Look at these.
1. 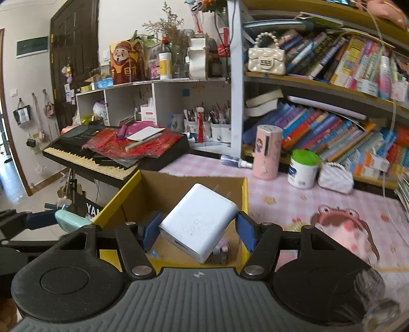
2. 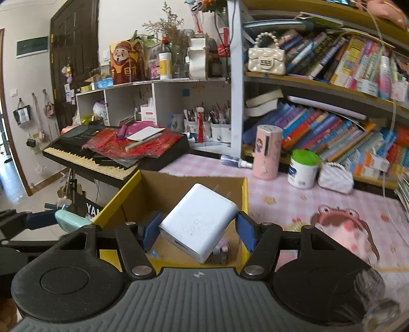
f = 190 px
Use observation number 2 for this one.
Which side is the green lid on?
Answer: right
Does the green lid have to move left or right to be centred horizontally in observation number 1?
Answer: left
